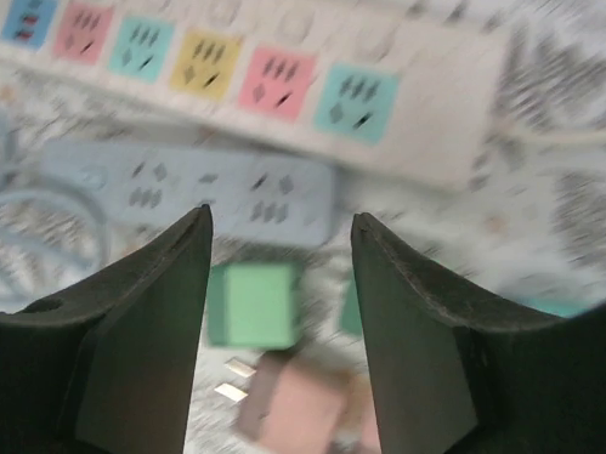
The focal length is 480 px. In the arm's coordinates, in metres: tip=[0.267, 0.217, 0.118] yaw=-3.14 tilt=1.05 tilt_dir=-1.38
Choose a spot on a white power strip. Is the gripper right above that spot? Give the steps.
White power strip: at (374, 89)
Going straight down, the gripper lands at: (337, 226)
Offset right in the picture ~ 0.019 m
Offset up in the picture ~ 0.065 m
Picture right, in the arm's axes = (cos(yaw), sin(yaw)) = (cos(-3.14), sin(-3.14)) = (-1.000, -0.002)
Picture up, in the arm's axes = (-sin(yaw), cos(yaw)) = (0.002, -1.000)
Move = offset right * picture right + offset up * picture up = 0.019 * (-1.000, -0.002) + 0.065 * (0.002, -1.000) = (-0.019, -0.065) m
New position = tip + move = (0.267, 0.217) + (-0.019, -0.065) = (0.248, 0.152) m
Length of the move = sqrt((-0.019)**2 + (-0.065)**2) = 0.068 m
Lined up (within 0.02 m)? 0.068 >= 0.02, so no
